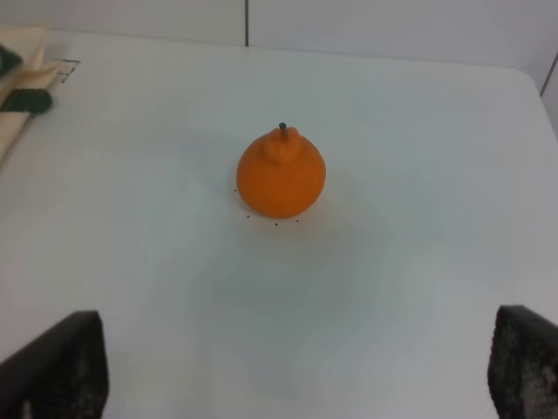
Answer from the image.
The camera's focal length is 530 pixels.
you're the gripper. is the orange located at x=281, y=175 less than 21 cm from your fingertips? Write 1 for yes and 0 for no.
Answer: 0
